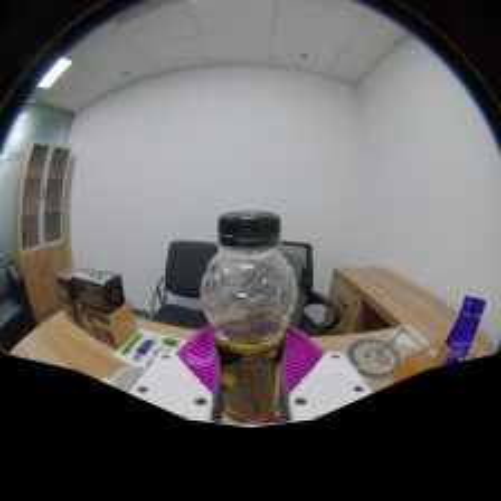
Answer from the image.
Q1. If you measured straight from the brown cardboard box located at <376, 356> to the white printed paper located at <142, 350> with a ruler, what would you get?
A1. 57.1 cm

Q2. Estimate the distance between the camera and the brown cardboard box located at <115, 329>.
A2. 32.7 cm

